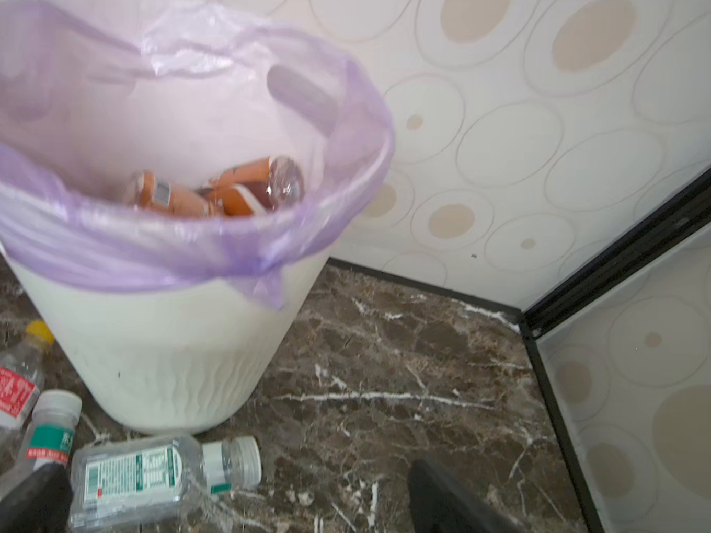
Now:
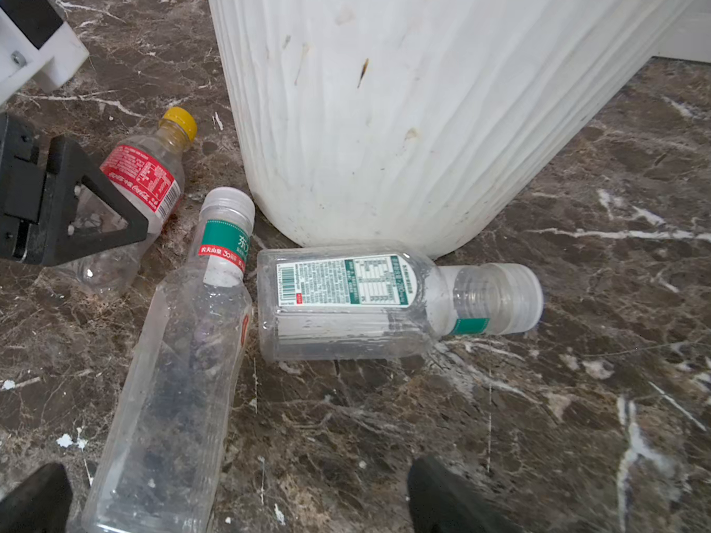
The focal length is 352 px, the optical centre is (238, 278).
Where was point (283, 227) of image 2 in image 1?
[107, 410]
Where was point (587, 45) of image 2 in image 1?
[222, 370]
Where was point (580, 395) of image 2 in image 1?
[294, 520]
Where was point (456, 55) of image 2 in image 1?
[161, 376]
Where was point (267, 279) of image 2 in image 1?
[77, 478]
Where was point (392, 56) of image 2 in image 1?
[130, 373]
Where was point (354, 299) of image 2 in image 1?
[139, 487]
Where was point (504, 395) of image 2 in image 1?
[251, 529]
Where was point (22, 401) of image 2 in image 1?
out of view
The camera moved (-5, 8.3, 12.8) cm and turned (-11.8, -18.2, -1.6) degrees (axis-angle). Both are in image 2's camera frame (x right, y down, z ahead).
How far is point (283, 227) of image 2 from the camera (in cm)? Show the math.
Match in image 1: (107, 410)
Lens distortion: small, but non-square pixels can throw off triangulation
Depth by eye ≈ 27.7 cm
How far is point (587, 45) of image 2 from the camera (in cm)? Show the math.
Match in image 1: (222, 370)
Lens distortion: small, but non-square pixels can throw off triangulation
Depth by eye ≈ 11.8 cm
